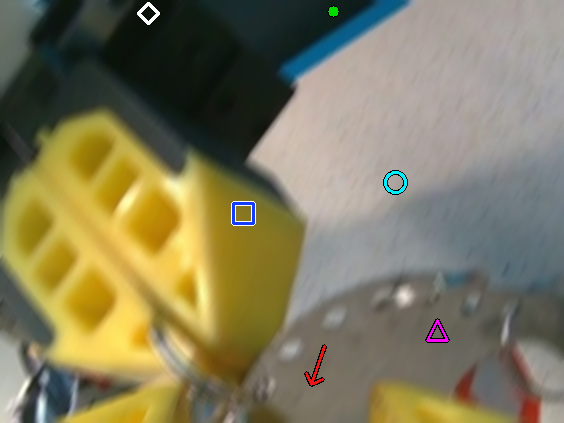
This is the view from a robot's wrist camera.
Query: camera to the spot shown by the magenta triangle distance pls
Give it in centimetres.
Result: It's about 11.2 cm away.
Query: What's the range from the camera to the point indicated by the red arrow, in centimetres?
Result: 11.0 cm.
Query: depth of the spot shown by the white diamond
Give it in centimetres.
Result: 15.5 cm or so.
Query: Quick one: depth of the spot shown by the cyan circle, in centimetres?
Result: 46.9 cm from the camera.
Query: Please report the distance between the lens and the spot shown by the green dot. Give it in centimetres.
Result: Somewhere near 72.6 cm.
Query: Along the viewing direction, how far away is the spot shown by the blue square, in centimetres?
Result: 11.4 cm or so.
